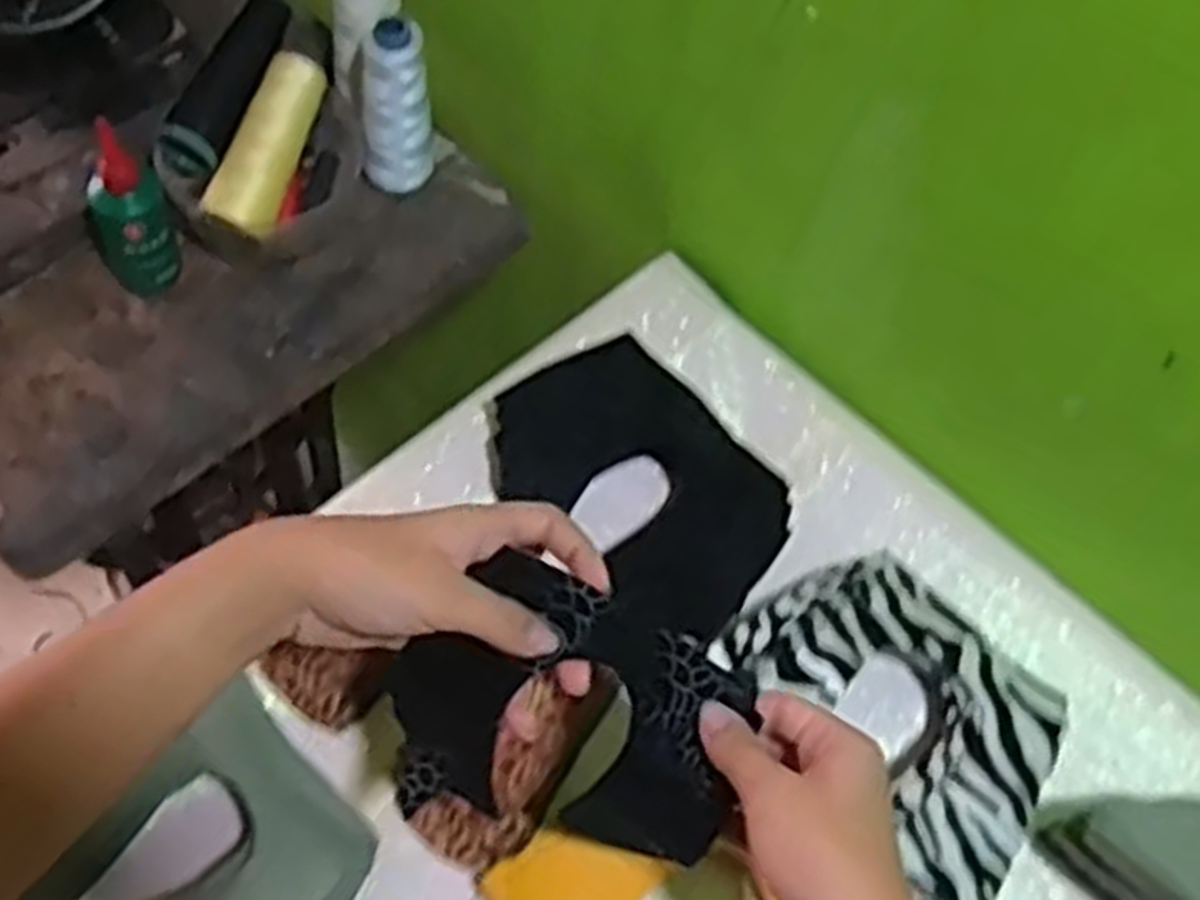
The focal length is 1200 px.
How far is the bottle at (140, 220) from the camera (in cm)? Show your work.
Endpoints: (96, 124), (170, 289)
Physical size ≈ 10.5 cm
Size in pixels = √((170 − 96)² + (289 − 124)²) = 181 px
Depth = focal length × physical size / size in pixels = 1200 × 10.5 / 181 = 69.6 cm
